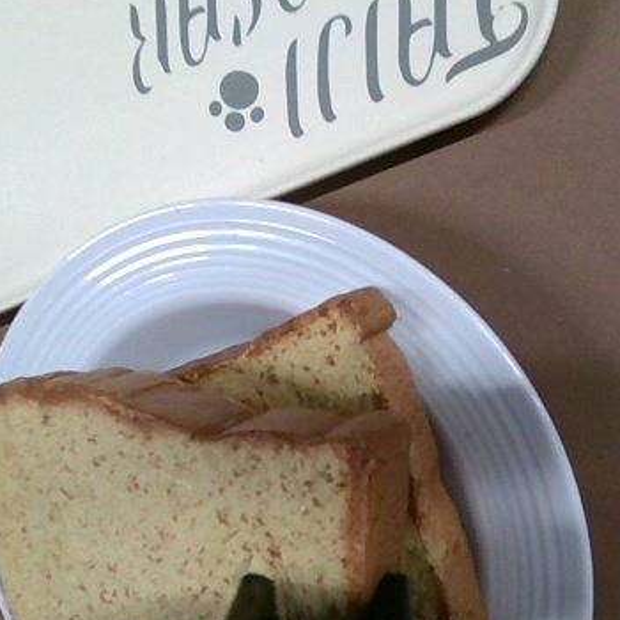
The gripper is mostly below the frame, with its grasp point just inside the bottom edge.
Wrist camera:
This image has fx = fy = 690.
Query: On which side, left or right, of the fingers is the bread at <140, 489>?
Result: Left for the bread at <140, 489>.
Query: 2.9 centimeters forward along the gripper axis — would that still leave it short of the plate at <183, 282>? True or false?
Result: true
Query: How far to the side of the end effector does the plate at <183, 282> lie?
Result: Roughly 4.7 centimeters to the left.
